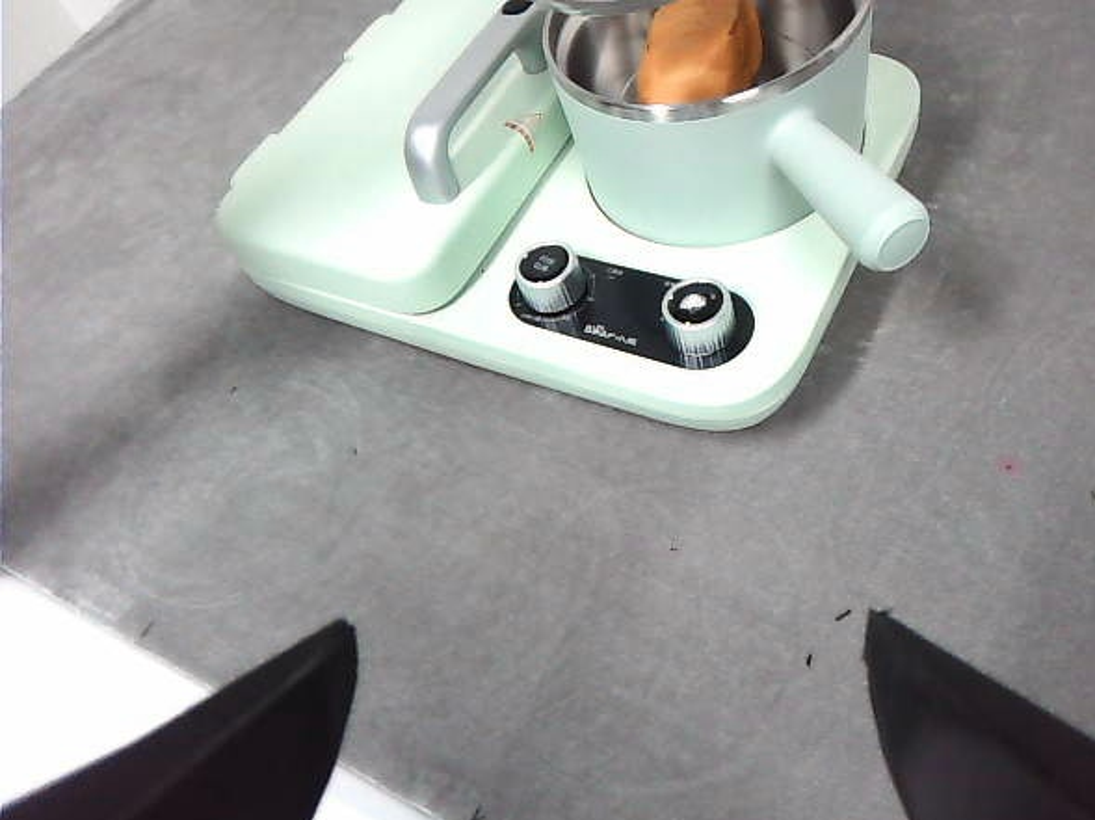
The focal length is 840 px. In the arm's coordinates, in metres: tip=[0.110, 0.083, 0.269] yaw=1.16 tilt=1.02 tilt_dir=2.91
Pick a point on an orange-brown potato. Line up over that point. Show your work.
Orange-brown potato: pixel (699, 49)
Spot straight below the gripper: below the picture
Gap right in the picture ≈ 0.012 m
Gap up in the picture ≈ 0.333 m
Picture right, in the arm's axes = (cos(yaw), sin(yaw)) = (cos(1.16), sin(1.16)) = (0.399, 0.917)
Picture up, in the arm's axes = (-sin(yaw), cos(yaw)) = (-0.917, 0.399)
Move = gap right × picture right + gap up × picture up = 0.012 × (0.399, 0.917) + 0.333 × (-0.917, 0.399) = (-0.301, 0.144) m
Target = tip + move = (0.110, 0.083) + (-0.301, 0.144) = (-0.191, 0.227) m
Length of the move = √((-0.301)² + 0.144²) = 0.334 m
Lined up before moving (within 0.02 m)? 0.334 ≥ 0.02, so no
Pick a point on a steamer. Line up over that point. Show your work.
Steamer: pixel (716, 140)
Spot straight below the gripper: below the picture
Gap right in the picture ≈ 0.014 m
Gap up in the picture ≈ 0.282 m
Picture right, in the arm's axes = (cos(yaw), sin(yaw)) = (cos(1.16), sin(1.16)) = (0.399, 0.917)
Picture up, in the arm's axes = (-sin(yaw), cos(yaw)) = (-0.917, 0.399)
Move = gap right × picture right + gap up × picture up = 0.014 × (0.399, 0.917) + 0.282 × (-0.917, 0.399) = (-0.253, 0.125) m
Target = tip + move = (0.110, 0.083) + (-0.253, 0.125) = (-0.143, 0.208) m
Length of the move = √((-0.253)² + 0.125²) = 0.282 m
Lined up before moving (within 0.02 m)? 0.282 ≥ 0.02, so no
